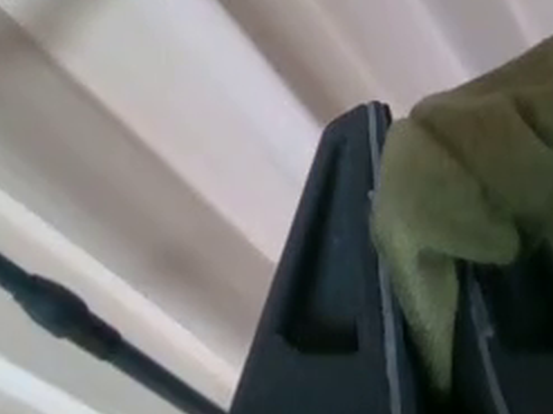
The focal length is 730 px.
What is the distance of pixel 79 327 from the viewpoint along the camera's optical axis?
1.947 ft

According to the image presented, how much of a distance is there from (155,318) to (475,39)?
0.46 m

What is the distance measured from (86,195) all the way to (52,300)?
18.6 centimetres

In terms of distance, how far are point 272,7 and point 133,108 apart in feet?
0.58

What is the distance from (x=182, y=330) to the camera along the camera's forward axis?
859mm

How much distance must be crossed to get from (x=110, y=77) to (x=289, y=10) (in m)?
0.18

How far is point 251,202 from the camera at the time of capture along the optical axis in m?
0.83

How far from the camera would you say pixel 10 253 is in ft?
2.43

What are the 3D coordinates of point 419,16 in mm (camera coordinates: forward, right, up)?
(668, 135, 180)

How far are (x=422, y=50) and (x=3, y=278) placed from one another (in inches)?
16.57

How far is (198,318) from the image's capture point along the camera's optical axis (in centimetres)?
86.9

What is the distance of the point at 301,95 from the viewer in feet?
2.12

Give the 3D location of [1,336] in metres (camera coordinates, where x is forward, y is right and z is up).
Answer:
(0.827, -0.293, -0.138)

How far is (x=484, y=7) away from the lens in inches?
27.02

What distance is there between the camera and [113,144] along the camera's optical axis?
2.457ft

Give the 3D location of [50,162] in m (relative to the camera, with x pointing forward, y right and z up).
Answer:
(0.708, -0.210, 0.044)

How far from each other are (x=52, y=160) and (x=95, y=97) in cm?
7.2

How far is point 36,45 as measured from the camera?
0.68m
